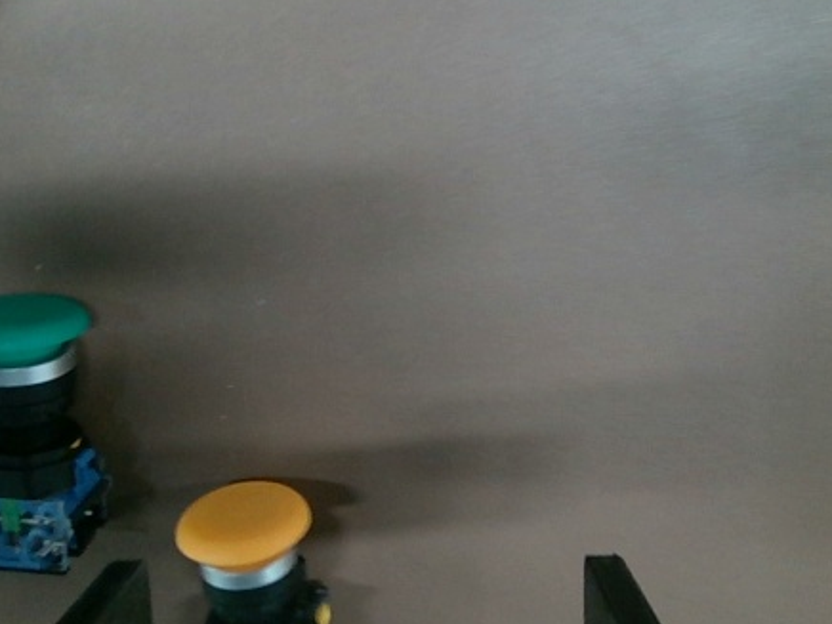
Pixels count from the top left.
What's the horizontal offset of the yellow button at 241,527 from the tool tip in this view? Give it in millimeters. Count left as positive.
40

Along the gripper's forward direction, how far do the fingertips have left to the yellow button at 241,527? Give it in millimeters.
52

